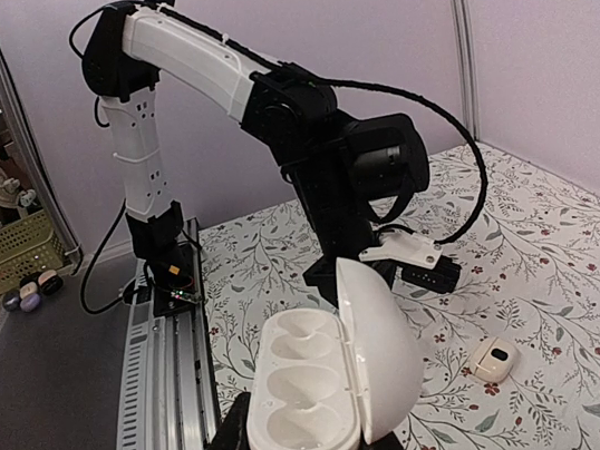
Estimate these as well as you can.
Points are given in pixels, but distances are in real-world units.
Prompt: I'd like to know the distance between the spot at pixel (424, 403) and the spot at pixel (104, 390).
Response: 40 cm

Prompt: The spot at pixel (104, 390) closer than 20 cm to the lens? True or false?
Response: false

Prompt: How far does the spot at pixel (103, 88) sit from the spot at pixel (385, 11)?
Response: 62 cm

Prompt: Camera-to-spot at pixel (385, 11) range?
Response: 73 cm

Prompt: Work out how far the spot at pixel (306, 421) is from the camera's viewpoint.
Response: 7 cm

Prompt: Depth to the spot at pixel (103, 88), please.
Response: 39 cm

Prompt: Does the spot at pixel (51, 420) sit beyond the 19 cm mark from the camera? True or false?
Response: true

